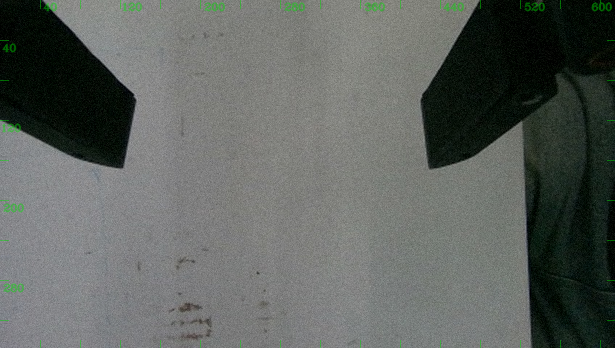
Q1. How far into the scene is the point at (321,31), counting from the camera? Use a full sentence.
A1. The camera sees the point at (321,31) at a depth of 0.222 metres.

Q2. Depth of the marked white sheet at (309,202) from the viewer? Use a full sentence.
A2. From the look of it, the marked white sheet at (309,202) is 0.223 metres from the camera.

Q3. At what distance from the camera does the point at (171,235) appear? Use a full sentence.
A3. In camera coordinates, the point at (171,235) has a depth of 0.228 metres.

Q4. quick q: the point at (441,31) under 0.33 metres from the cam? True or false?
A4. true

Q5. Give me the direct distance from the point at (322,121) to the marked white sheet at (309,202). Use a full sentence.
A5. As the crow flies, the point at (322,121) to the marked white sheet at (309,202) is 0.058 metres.

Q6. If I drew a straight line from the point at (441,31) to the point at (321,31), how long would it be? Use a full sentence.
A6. The distance of the point at (441,31) from the point at (321,31) is about 0.084 metres.

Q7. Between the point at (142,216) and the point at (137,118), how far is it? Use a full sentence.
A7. As the crow flies, the point at (137,118) to the point at (142,216) is 0.072 metres.

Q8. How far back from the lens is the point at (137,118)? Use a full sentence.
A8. The distance from the camera to the point at (137,118) is 0.229 metres.

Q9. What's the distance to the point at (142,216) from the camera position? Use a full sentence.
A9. The camera sees the point at (142,216) at a depth of 0.229 metres.

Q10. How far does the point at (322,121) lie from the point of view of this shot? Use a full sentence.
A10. The camera is separated from the point at (322,121) by 0.223 metres.

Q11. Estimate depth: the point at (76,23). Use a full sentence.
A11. The camera is separated from the point at (76,23) by 0.230 metres.

